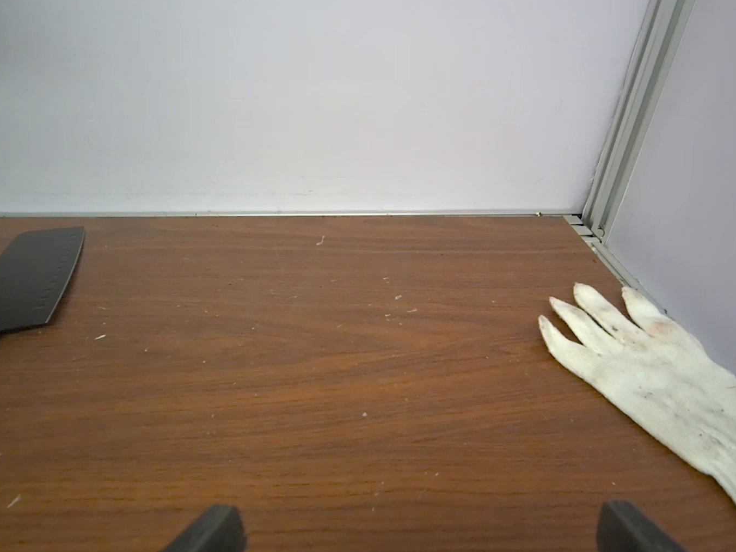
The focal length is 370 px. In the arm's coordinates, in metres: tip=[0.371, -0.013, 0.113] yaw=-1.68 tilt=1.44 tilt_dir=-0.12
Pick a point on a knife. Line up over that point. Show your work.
Knife: pixel (14, 298)
Where the gripper would land: below the image
Offset right in the image ~ -0.335 m
Offset up in the image ~ 0.211 m
Image right, in the arm's axes = (cos(yaw), sin(yaw)) = (cos(-1.68), sin(-1.68)) = (-0.109, -0.994)
Image up, in the arm's axes = (-sin(yaw), cos(yaw)) = (0.994, -0.109)
Move = offset right * image right + offset up * image up = -0.335 * (-0.109, -0.994) + 0.211 * (0.994, -0.109) = (0.246, 0.310) m
Target = tip + move = (0.371, -0.013) + (0.246, 0.310) = (0.617, 0.297) m
Distance to move = sqrt(0.246**2 + 0.310**2) = 0.396 m
Lined up before moving (within 0.02 m)? 0.396 >= 0.02, so no
